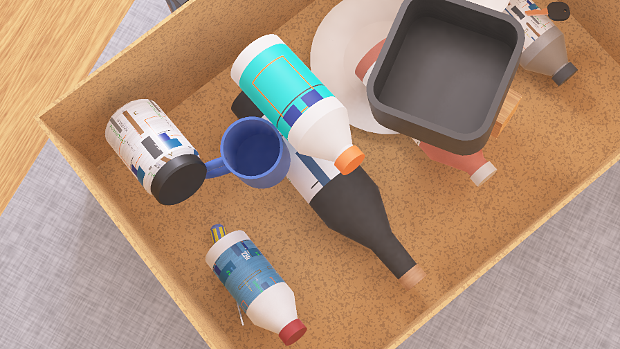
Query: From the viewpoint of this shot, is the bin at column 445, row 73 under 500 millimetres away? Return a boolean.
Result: false
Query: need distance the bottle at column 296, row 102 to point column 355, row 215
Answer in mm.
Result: 175 millimetres
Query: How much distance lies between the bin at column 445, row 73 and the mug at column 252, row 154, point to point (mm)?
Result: 239 millimetres
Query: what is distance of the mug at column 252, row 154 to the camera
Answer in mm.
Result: 981 millimetres
